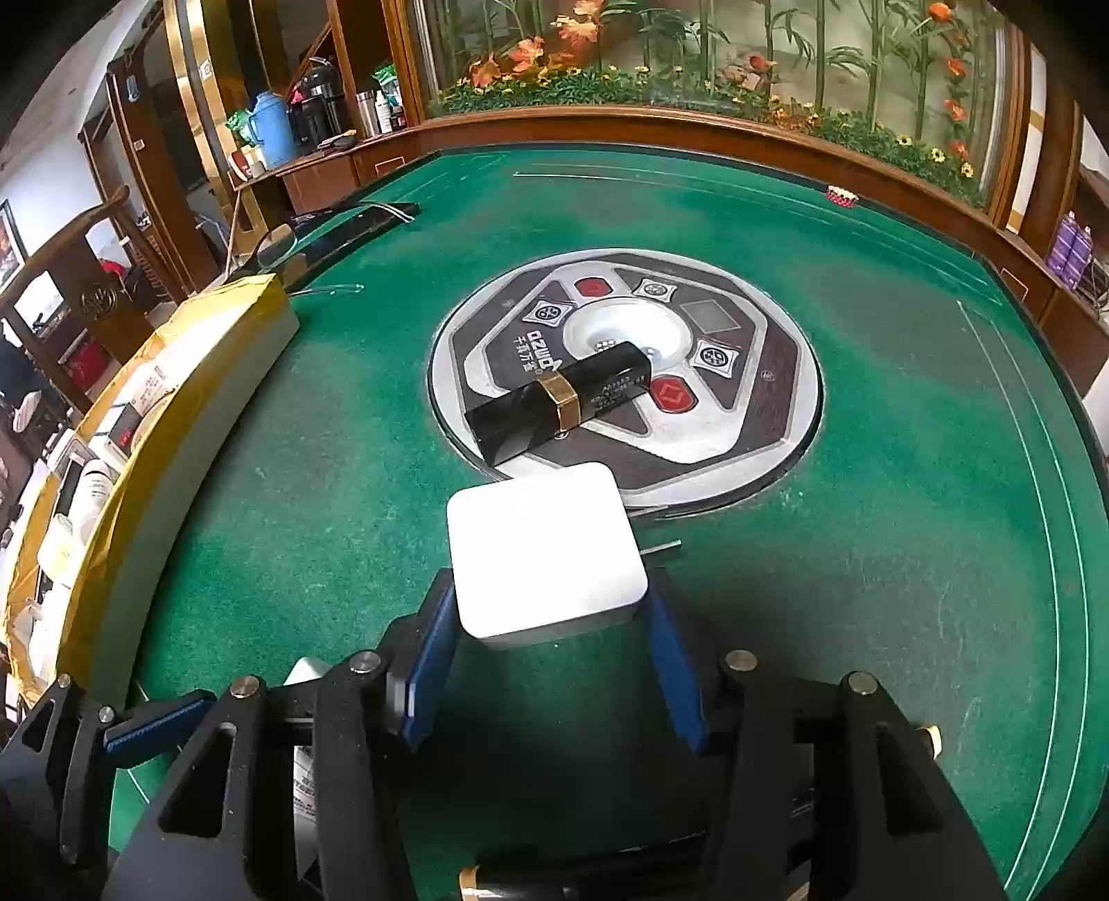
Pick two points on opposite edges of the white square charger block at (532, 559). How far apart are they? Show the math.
Actual span ≈ 4.8 cm
Endpoints: (454, 576), (634, 537)
Span in pixels = √((634 − 454)² + (576 − 537)²) = 184 px
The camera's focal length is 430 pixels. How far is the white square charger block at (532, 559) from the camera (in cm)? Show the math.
Depth = focal length × actual span ÷ span in pixels = 430 × 4.8 ÷ 184 = 11.2 cm
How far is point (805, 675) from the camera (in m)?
0.10
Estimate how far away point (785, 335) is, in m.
0.19
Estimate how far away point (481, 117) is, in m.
0.93
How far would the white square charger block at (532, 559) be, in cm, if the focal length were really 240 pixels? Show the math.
Depth = focal length × actual span ÷ span in pixels = 240 × 4.8 ÷ 184 = 6.3 cm
